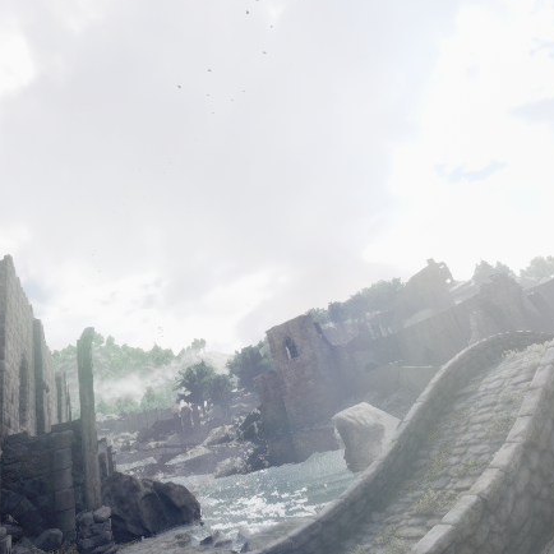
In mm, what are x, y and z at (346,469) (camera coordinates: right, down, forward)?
(4486, 12360, 28287)

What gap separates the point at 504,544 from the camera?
21.9 feet

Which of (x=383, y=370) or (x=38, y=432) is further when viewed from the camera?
(x=383, y=370)

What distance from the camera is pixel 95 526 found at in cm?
861

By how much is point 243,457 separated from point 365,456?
68.1ft

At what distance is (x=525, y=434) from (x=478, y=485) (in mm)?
1413

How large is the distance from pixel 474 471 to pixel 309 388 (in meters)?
39.1

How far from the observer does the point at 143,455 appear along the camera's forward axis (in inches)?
2918

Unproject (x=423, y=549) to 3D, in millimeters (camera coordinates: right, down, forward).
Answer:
(2017, 3739, 6164)

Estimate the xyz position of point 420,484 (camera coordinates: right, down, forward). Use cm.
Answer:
(319, 457, 976)

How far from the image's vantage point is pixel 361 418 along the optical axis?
29.9 meters

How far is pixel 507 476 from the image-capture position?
7213 millimetres

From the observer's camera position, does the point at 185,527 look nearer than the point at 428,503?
No

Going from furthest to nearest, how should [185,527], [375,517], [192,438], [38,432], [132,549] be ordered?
[192,438], [38,432], [185,527], [132,549], [375,517]

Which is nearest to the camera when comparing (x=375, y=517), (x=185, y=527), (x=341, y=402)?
(x=375, y=517)

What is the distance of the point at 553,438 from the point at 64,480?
39.1 feet

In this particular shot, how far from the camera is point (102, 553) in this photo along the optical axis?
333 inches

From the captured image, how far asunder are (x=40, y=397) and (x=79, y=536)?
46.4ft

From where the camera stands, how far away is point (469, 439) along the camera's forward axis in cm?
997

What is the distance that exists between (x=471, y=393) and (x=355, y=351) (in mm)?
44744

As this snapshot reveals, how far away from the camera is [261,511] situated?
851 inches

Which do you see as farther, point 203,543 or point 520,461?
point 203,543

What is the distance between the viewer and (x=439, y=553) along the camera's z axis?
6143 millimetres
